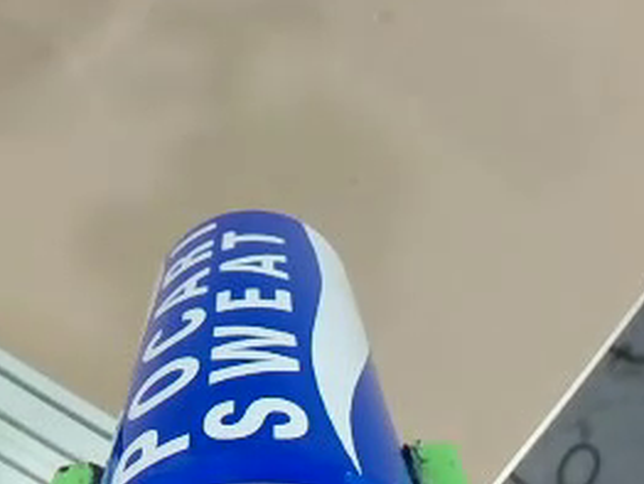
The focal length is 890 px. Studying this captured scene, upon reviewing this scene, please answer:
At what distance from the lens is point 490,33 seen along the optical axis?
0.466m

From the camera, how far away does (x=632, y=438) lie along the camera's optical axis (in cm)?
153.4

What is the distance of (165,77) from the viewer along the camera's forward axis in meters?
0.446

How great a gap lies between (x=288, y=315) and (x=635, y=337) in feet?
4.793

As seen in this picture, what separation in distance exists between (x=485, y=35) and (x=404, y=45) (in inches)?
1.78

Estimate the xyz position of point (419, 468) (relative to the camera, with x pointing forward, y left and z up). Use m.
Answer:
(0.135, -0.015, -0.035)

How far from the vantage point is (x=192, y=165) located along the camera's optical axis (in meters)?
0.458

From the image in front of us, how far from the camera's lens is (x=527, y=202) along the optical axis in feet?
1.609

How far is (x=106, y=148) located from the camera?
44.9 centimetres

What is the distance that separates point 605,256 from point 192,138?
0.245 metres

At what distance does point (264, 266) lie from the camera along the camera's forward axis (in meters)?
0.168

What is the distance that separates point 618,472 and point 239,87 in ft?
4.385

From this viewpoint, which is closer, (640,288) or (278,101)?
(278,101)

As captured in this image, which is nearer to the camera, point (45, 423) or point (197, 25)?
point (197, 25)

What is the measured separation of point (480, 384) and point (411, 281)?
0.254 feet

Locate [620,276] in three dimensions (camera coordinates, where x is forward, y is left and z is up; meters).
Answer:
(0.510, -0.177, -0.020)

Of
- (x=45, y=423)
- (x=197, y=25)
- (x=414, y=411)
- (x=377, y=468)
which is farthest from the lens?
(x=45, y=423)

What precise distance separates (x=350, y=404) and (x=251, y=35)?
1.132 feet

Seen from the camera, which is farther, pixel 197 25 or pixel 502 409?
pixel 502 409

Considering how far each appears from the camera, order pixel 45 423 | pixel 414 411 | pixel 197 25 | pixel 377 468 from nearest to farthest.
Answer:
pixel 377 468 → pixel 197 25 → pixel 414 411 → pixel 45 423

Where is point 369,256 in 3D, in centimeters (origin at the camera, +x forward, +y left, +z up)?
(48.3, -2.6, -0.8)

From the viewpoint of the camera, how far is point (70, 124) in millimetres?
443

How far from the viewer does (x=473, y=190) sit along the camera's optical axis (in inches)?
19.05
